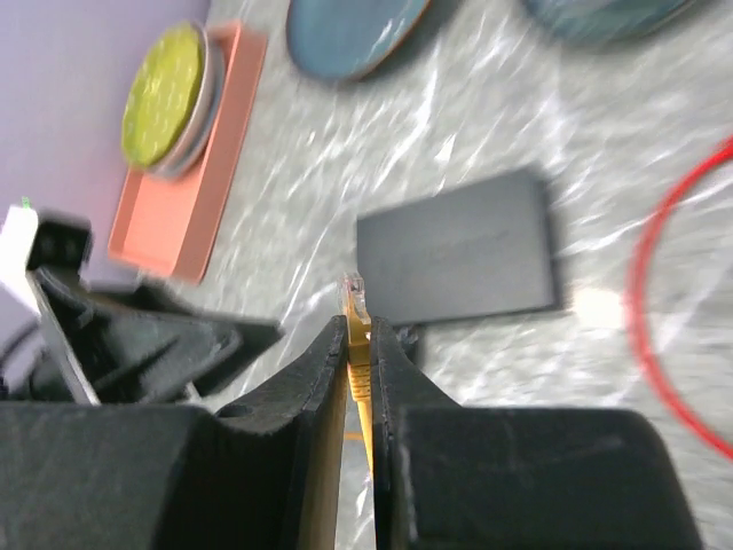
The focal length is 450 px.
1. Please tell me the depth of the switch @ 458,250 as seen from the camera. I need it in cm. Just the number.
32.9
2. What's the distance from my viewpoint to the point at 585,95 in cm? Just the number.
31.8
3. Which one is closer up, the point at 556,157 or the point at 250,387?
point at 556,157
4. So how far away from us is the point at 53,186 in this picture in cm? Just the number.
62.9
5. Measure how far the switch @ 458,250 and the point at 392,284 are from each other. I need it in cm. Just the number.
6.2
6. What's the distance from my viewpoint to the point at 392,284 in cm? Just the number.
36.0
